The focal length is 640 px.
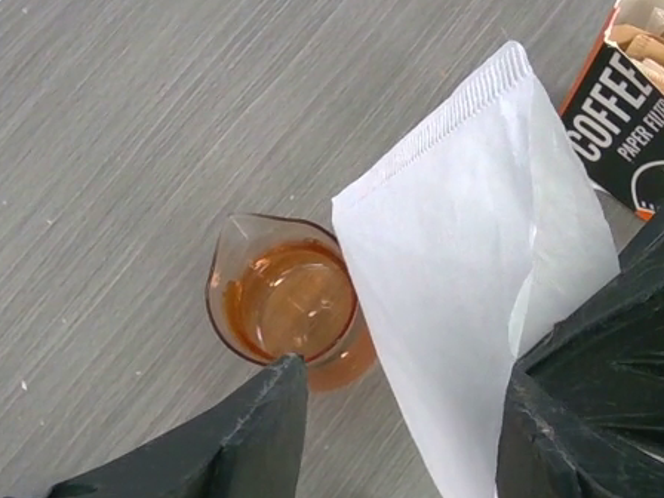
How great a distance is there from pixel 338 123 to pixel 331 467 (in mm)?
235

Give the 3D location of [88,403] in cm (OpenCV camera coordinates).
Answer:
(-15.8, 10.2, 43.3)

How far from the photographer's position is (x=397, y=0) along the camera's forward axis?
47.9 cm

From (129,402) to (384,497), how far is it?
0.178 m

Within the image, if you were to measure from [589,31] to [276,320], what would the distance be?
30.4 centimetres

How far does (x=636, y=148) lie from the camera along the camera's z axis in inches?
14.33

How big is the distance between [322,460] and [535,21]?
1.126ft

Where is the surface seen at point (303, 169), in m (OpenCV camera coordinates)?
(-0.019, -0.054, 0.456)

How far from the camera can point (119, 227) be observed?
460 mm

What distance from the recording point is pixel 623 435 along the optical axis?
13.5 cm

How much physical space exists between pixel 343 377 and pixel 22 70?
0.322m

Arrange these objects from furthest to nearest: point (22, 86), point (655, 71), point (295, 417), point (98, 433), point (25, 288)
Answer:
point (22, 86), point (25, 288), point (98, 433), point (655, 71), point (295, 417)

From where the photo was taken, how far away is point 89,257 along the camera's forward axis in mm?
457

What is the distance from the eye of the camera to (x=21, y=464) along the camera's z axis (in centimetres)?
42.8

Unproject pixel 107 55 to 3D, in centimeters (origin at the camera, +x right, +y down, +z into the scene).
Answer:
(-16.0, -13.8, 49.2)

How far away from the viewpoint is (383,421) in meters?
0.409

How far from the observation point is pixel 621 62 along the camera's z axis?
1.044 feet

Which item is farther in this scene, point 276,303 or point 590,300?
point 276,303

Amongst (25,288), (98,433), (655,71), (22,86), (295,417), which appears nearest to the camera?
(295,417)

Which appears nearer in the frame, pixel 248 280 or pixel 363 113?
pixel 248 280

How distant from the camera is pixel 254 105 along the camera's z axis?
18.54 inches

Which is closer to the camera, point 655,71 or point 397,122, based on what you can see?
point 655,71

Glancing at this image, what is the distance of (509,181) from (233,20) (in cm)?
39.1
